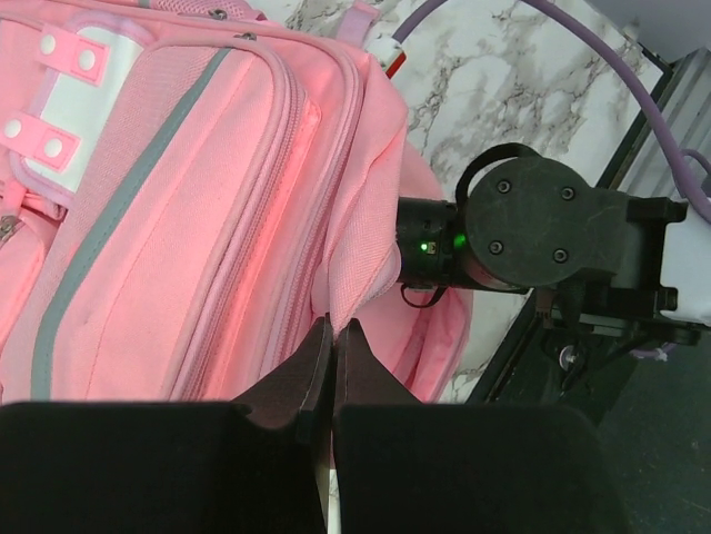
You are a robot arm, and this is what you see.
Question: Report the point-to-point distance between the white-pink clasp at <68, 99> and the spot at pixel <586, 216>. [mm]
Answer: 278 mm

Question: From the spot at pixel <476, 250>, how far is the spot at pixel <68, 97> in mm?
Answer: 239 mm

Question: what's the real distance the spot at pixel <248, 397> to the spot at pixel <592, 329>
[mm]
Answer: 238 mm

